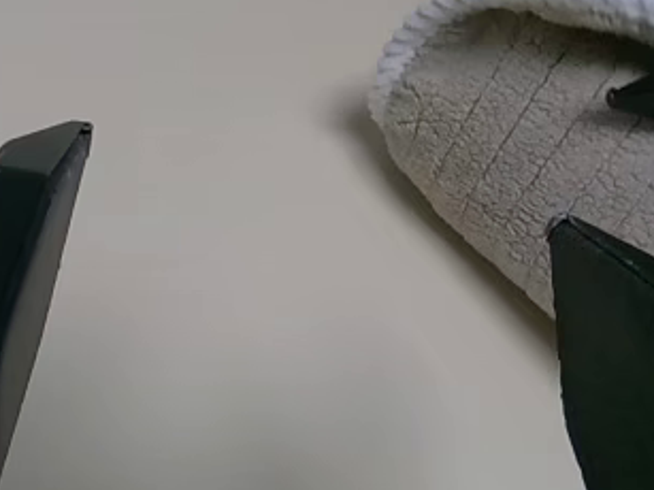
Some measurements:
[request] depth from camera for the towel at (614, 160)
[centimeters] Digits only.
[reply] 21.2
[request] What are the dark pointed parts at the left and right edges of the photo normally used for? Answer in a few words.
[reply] Gripping and picking up objects
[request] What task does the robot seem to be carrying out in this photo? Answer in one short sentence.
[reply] It seems to be handling or reaching for a piece of cloth on a pale surface.
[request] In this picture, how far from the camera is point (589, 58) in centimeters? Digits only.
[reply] 21.1
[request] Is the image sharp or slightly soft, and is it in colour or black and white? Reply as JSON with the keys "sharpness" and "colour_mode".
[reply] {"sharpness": "slightly soft", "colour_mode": "colour"}
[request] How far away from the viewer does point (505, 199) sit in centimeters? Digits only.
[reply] 23.1
